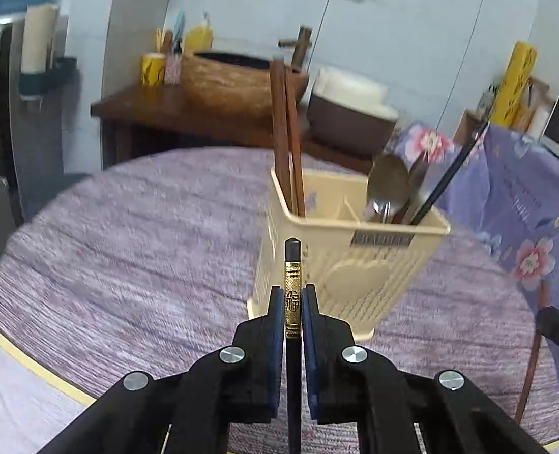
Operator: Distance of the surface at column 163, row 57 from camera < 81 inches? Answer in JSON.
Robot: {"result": true}
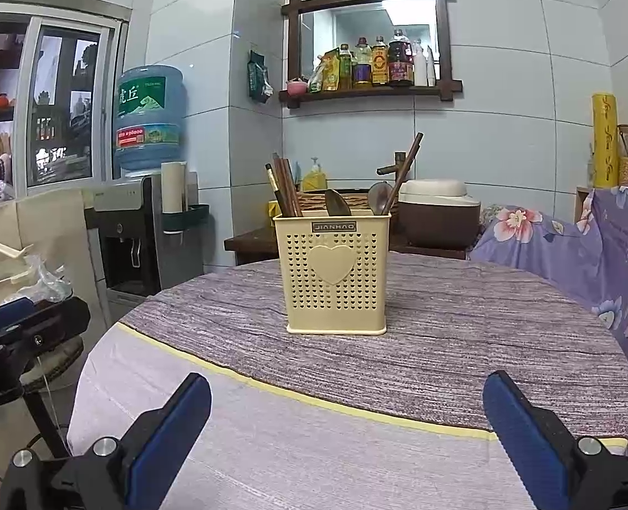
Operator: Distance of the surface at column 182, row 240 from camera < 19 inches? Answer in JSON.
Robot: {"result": false}
